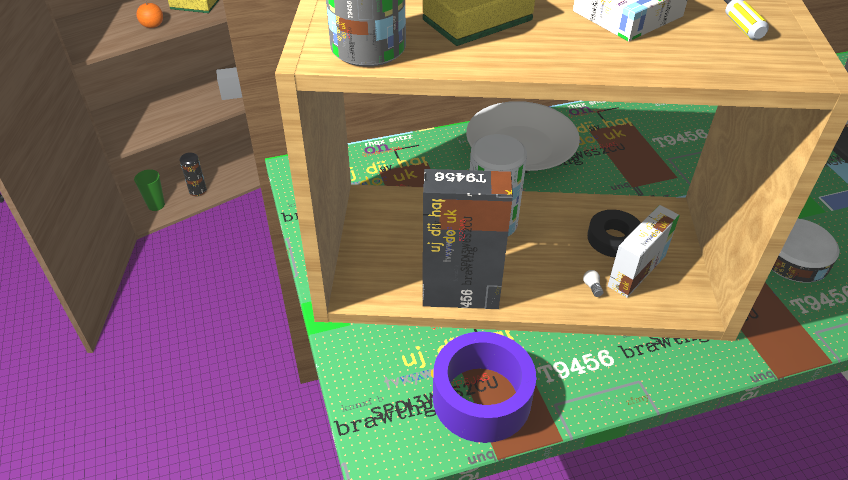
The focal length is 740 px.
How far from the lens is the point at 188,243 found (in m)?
2.113

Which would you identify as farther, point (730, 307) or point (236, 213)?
point (236, 213)

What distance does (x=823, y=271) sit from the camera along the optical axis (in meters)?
0.888

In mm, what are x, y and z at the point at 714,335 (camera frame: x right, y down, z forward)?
(330, 108, 837)

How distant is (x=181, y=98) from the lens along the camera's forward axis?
2.110 metres

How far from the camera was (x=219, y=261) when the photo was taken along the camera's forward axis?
2.064m

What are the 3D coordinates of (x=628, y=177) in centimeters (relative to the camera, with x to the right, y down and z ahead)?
(28.9, -8.8, 104.0)

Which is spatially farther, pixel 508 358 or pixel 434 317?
pixel 434 317

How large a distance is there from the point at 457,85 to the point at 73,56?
1.445 meters

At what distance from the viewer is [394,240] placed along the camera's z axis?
36.53 inches

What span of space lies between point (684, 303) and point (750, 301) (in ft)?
0.271

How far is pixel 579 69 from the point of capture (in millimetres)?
626

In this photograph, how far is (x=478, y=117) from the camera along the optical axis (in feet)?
3.614

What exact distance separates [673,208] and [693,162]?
0.131m

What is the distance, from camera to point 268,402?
174.7 cm

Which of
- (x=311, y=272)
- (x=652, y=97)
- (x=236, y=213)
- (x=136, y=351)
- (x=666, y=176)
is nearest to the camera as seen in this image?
(x=652, y=97)

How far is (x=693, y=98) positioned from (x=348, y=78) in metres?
0.288
